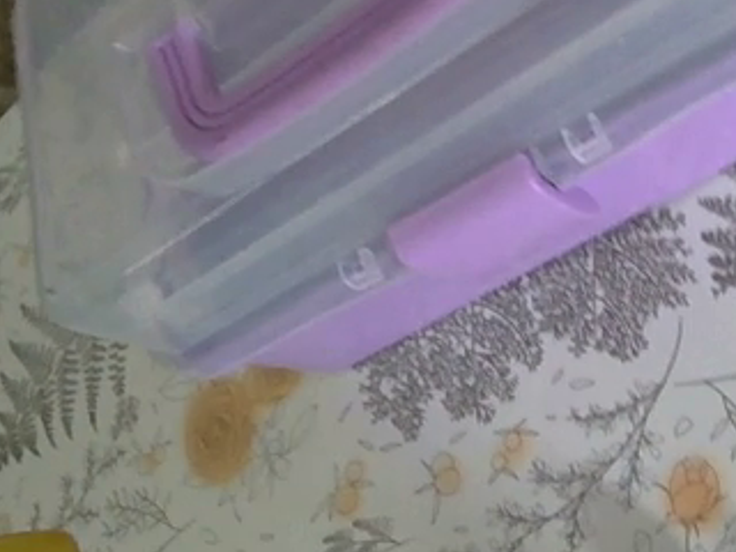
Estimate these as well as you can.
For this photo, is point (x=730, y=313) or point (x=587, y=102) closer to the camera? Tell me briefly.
Point (x=587, y=102).
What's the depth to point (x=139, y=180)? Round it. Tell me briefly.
Close to 0.28 m.
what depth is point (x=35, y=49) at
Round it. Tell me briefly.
It's roughly 0.32 m from the lens.
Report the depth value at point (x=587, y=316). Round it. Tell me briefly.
Around 0.31 m.
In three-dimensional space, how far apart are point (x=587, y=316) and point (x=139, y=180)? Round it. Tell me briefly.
approx 0.15 m
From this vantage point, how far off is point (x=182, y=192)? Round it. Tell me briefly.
It's roughly 0.27 m from the lens.
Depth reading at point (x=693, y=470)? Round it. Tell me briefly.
Close to 0.28 m.
